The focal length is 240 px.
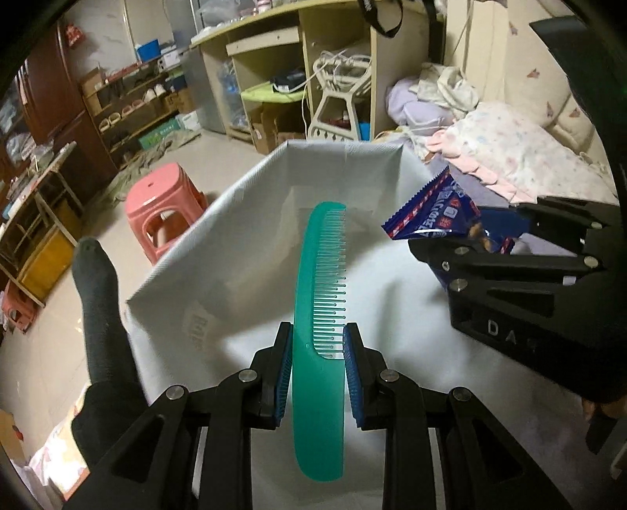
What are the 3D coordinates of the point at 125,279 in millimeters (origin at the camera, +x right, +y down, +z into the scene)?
(-815, 46, 776)

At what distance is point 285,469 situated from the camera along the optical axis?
0.169 meters

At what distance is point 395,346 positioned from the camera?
23.6 centimetres

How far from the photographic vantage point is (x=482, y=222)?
0.120m

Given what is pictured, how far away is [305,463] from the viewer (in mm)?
81

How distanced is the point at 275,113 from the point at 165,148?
44.39 inches

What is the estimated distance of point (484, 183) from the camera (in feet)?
1.266

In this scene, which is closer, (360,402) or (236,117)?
(360,402)

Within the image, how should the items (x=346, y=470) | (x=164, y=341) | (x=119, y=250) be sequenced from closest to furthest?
(x=164, y=341) → (x=346, y=470) → (x=119, y=250)

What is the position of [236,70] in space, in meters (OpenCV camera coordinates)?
(-0.386, -0.924, 0.800)

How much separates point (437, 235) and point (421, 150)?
43.6 cm

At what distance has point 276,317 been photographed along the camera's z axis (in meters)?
0.250

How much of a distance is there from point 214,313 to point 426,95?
672 millimetres

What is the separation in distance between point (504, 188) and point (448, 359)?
1.280 feet

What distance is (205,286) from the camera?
19.3 centimetres

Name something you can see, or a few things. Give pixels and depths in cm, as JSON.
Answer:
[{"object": "open white bag", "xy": [220, 251], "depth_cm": 19.5}, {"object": "pink stool", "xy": [165, 204], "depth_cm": 63.0}, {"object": "green comb", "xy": [319, 314], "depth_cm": 11.4}]

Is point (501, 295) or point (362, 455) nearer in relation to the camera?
point (501, 295)

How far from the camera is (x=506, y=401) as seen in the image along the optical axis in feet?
0.599
